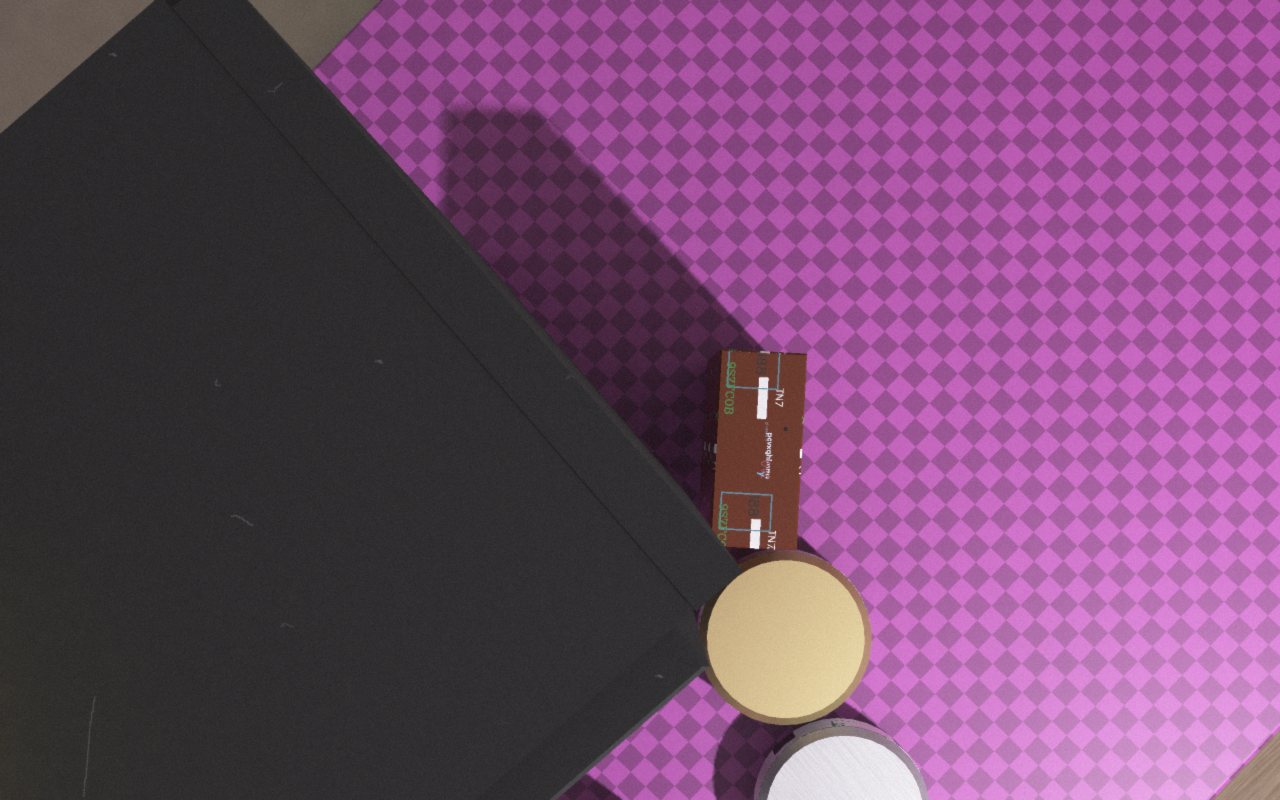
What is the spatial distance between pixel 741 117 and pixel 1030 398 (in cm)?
20.5

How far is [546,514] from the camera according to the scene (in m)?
0.373

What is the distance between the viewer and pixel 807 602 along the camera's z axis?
36.90 inches

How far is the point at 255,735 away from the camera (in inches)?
14.64

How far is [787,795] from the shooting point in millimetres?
936

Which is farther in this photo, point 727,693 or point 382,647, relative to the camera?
point 727,693

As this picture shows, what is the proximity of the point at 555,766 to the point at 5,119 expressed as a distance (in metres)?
1.129

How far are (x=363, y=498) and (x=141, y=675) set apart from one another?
55 millimetres

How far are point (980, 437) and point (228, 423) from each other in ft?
2.139

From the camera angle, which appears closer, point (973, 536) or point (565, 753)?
point (565, 753)

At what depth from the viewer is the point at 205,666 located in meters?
0.372

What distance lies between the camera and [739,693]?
0.937m

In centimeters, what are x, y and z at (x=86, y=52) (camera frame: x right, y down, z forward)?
(-40.7, -25.6, 141.2)

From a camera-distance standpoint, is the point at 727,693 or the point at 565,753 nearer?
the point at 565,753

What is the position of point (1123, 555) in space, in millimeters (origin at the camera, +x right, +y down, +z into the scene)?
(245, 79, 973)

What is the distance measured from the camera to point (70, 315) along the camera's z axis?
1.224 ft

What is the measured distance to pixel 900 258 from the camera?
97.5cm
